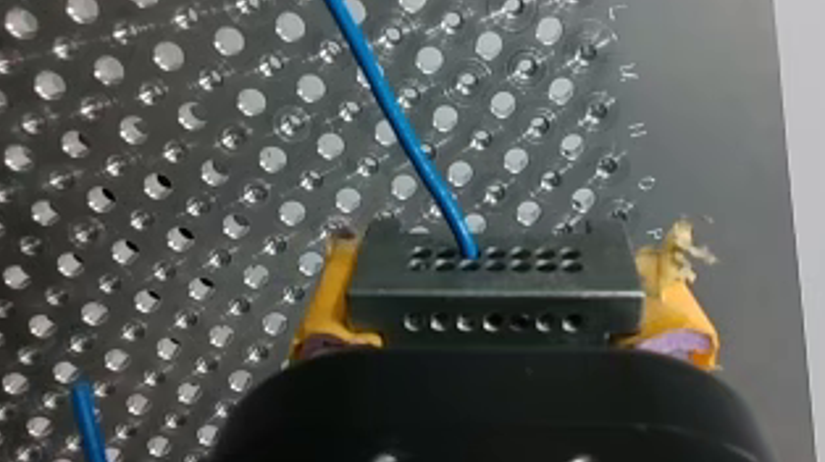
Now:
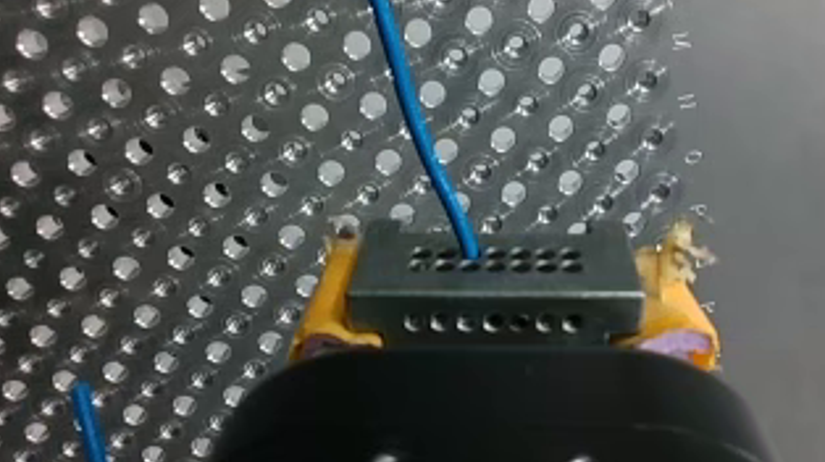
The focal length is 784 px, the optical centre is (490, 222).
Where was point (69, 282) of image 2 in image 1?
[67, 269]
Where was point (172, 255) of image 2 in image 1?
[171, 237]
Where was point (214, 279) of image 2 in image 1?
[214, 260]
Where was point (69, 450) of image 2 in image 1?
[72, 444]
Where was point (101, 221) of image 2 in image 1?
[98, 205]
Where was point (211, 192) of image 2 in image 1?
[208, 173]
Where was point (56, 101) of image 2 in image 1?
[46, 83]
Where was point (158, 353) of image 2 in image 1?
[161, 339]
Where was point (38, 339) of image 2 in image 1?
[37, 330]
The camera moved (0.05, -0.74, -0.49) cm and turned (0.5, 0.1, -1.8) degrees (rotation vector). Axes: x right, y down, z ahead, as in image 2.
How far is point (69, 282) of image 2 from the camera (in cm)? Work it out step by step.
Match in image 1: (67, 269)
Lens distortion: small
Without the rotation = (67, 269) rotated by (-0.5, -0.1, 1.8) degrees = (64, 263)
Shift in y = 263 - 282 = -19 px
Pixels from centre = 263 - 222 = 41 px
Depth = (focal length * move down - pixels from centre * move ahead) / shift = (784 * (-0.74) - 41 * (-0.49)) / (-19) = (-580.16 - (-20.09)) / (-19) = -560.07 / (-19) = 29.5 cm
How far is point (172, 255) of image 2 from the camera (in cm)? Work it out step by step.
Match in image 1: (171, 237)
Lens distortion: small
Without the rotation = (171, 237) rotated by (-0.5, -0.1, 1.8) degrees = (169, 234)
Shift in y = 234 - 255 = -21 px
Pixels from centre = 234 - 222 = 12 px
Depth = (focal length * move down - pixels from centre * move ahead) / shift = (784 * (-0.74) - 12 * (-0.49)) / (-21) = (-580.16 - (-5.88)) / (-21) = -574.28 / (-21) = 27.3 cm
